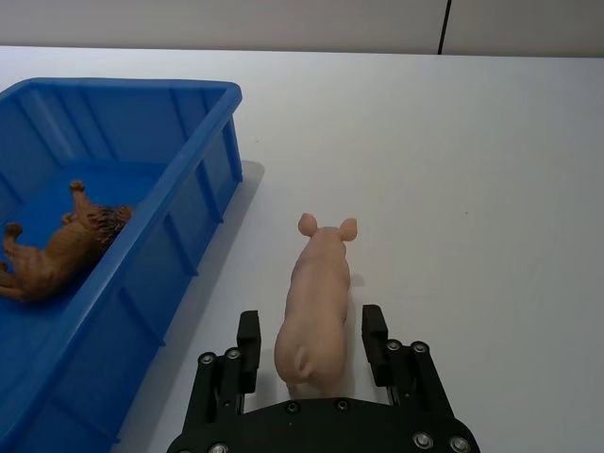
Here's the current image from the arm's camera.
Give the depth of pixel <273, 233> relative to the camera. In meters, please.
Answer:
0.257 meters
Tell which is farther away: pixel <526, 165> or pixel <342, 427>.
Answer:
pixel <526, 165>
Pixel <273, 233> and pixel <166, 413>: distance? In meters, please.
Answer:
0.126 meters
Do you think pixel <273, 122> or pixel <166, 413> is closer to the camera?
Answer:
pixel <166, 413>
